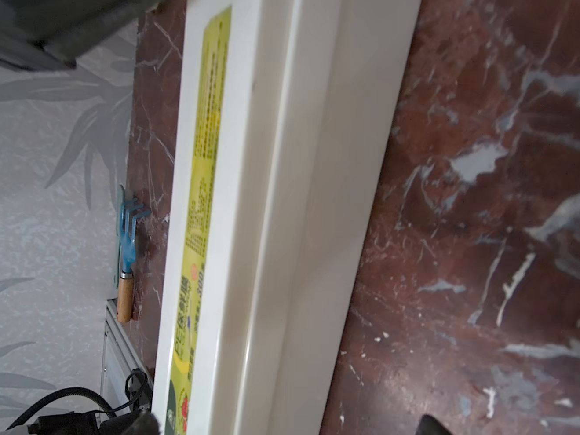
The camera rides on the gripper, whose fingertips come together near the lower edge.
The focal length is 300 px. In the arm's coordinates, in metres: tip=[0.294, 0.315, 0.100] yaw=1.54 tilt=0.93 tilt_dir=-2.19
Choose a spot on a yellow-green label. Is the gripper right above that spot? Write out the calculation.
Yellow-green label: pixel (216, 36)
Going straight down, the gripper lands at: (424, 361)
Offset right in the image ≈ -0.051 m
Offset up in the image ≈ 0.142 m
Image right, in the arm's axes = (cos(yaw), sin(yaw)) = (cos(1.54), sin(1.54)) = (0.031, 1.000)
Image up, in the arm's axes = (-sin(yaw), cos(yaw)) = (-1.000, 0.031)
Move = offset right · image right + offset up · image up = -0.051 · (0.031, 1.000) + 0.142 · (-1.000, 0.031) = (-0.144, -0.047) m
Goal = tip + move = (0.294, 0.315) + (-0.144, -0.047) = (0.150, 0.268) m
Distance to move = √((-0.144)² + (-0.047)²) = 0.151 m
Lined up (within 0.02 m)? 0.151 ≥ 0.02, so no
